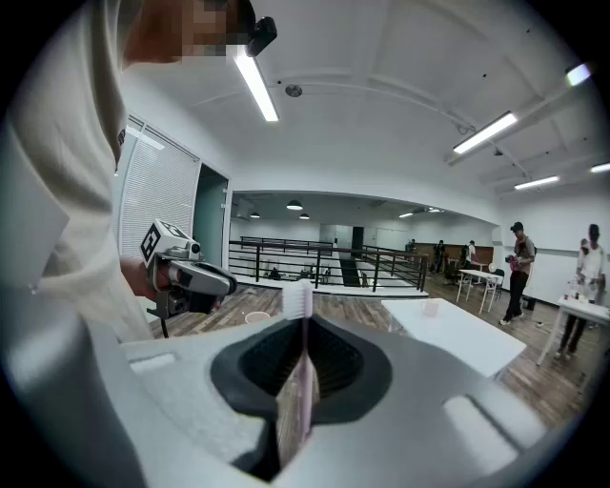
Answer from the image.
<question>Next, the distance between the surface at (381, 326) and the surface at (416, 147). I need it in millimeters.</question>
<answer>3872 mm</answer>
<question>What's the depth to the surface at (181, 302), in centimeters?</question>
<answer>19.2 cm</answer>
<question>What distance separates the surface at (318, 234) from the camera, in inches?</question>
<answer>293.3 in</answer>
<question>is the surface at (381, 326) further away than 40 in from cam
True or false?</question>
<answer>true</answer>
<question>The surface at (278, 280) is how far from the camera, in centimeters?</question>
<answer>332.3 cm</answer>
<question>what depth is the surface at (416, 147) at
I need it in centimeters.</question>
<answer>256.1 cm</answer>
